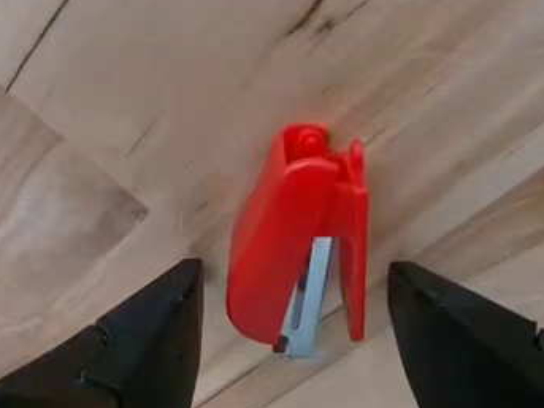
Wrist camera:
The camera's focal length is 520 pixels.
<question>does the camera sit more than 59mm from the spot at (471, 137)
A: Yes B: No</question>
<answer>A</answer>
<question>Camera distance of the small red stapler at (297, 238)?
A: 258mm B: 86mm C: 149mm D: 50mm</question>
<answer>B</answer>
<question>Based on this photo, what's the distance between the spot at (294, 23) and the small red stapler at (297, 238)?
A: 61mm B: 36mm C: 21mm</question>
<answer>B</answer>
<question>camera to the spot at (291, 159) distance pls
A: 9mm B: 19mm C: 41mm D: 86mm</question>
<answer>D</answer>
<question>Does the spot at (275, 372) lie farther from the camera than the spot at (88, 92)?
A: Yes B: No</question>
<answer>A</answer>
<question>What's the distance from my viewpoint to the spot at (294, 23)?
A: 27mm B: 47mm C: 84mm D: 15mm</question>
<answer>C</answer>
<question>farther from camera: the spot at (465, 335) than the spot at (15, 316)?
A: Yes B: No</question>
<answer>B</answer>
<question>What's the length of the vector from the spot at (471, 137) to the spot at (275, 372)?
A: 118mm B: 71mm</question>
<answer>B</answer>
